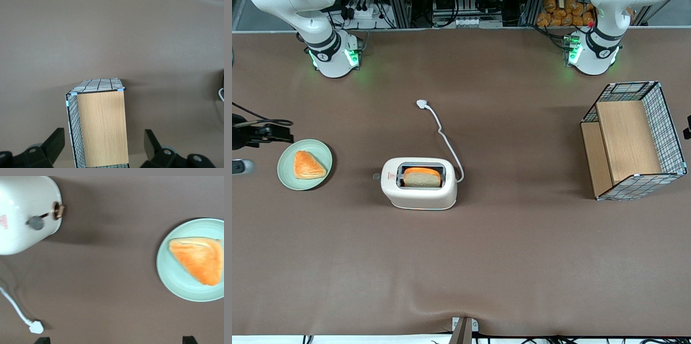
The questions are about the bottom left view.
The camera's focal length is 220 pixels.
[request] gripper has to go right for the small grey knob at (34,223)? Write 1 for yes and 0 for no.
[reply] 0
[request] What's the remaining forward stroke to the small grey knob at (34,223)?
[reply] 22.1 cm
